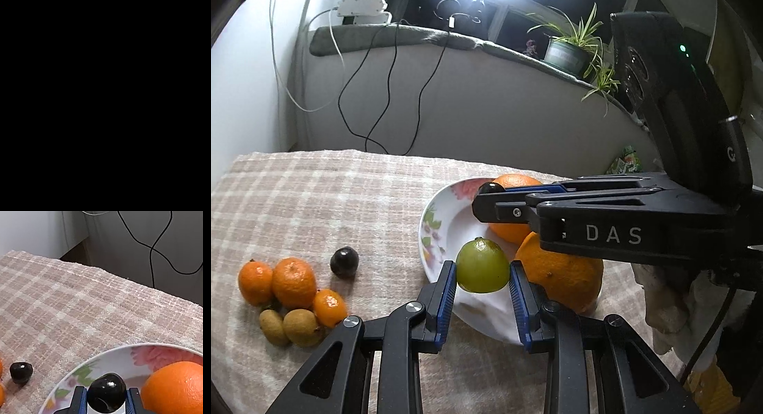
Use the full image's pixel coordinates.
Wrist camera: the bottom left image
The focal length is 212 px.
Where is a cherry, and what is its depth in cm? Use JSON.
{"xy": [106, 393], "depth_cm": 11.2}
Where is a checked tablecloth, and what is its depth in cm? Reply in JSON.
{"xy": [68, 305], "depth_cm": 27.0}
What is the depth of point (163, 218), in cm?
42.0
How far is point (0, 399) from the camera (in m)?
0.195
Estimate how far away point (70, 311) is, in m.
0.263
